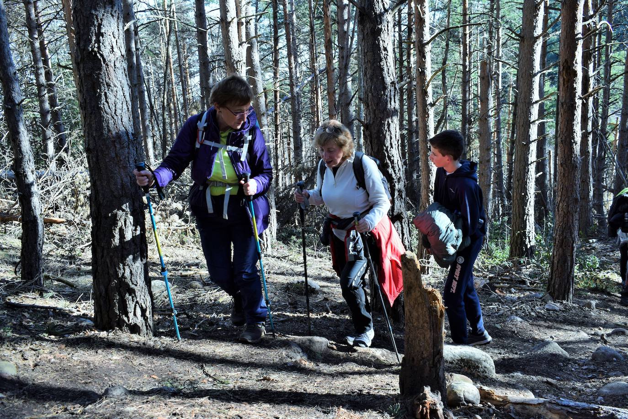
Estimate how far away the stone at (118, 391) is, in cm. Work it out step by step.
Edge pixels: (103, 394), (128, 390)
Actual size ~ 16.7 cm
Size in the image = sqrt((128 - 103)**2 + (394 - 390)**2) = 25 px
Focal length ~ 470 px
Depth = focal length * actual size / size in the image = 470 * 16.7 / 25 = 314.0 cm
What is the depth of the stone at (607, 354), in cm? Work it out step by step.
Edge pixels: (591, 357), (623, 357)
Actual size ~ 33.6 cm
Size in the image = 623 - 591 = 32 px
Depth = focal length * actual size / size in the image = 470 * 33.6 / 32 = 493.5 cm
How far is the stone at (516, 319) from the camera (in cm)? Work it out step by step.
Edge pixels: (506, 320), (523, 320)
Actual size ~ 22.6 cm
Size in the image = 523 - 506 = 17 px
Depth = focal length * actual size / size in the image = 470 * 22.6 / 17 = 624.8 cm
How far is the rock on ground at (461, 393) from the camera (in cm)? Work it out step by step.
Edge pixels: (446, 393), (479, 394)
Actual size ~ 23.4 cm
Size in the image = sqrt((479 - 446)**2 + (394 - 393)**2) = 33 px
Depth = focal length * actual size / size in the image = 470 * 23.4 / 33 = 333.3 cm
